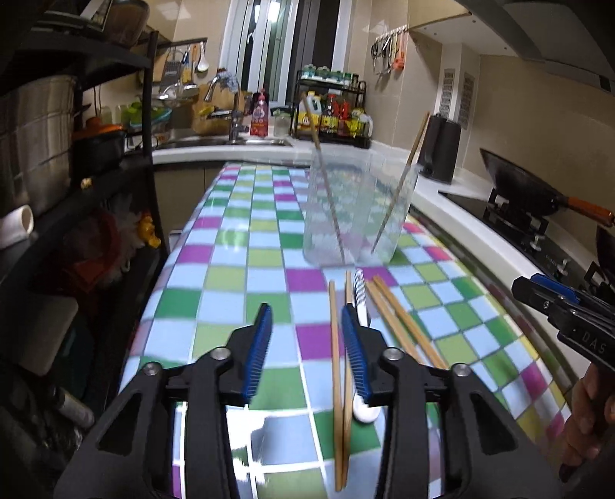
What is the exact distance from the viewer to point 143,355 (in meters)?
0.17

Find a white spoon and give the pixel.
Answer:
[363,407]

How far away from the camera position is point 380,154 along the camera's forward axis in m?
1.09

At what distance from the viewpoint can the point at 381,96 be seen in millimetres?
1015

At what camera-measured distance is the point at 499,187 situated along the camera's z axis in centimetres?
48.2

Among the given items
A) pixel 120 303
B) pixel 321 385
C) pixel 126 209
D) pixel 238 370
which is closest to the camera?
pixel 238 370

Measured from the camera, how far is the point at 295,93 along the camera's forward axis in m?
1.15

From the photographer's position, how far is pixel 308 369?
7.63 inches

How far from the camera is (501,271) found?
12.22 inches

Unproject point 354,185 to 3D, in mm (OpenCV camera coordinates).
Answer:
(57, -79, 281)

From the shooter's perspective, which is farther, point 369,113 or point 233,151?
point 369,113

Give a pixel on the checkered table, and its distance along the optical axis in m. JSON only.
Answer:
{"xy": [238, 269], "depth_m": 0.299}

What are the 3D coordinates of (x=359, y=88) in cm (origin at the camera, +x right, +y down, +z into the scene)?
(30.3, -95.6, 114.4)

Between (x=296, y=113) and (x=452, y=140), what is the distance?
0.81 m

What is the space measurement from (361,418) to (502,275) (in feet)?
1.16

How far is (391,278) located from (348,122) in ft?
3.84

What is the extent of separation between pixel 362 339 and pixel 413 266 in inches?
11.98

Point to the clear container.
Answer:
(354,215)

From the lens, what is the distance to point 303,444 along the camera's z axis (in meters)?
0.13

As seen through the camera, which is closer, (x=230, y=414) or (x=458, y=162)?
(x=230, y=414)
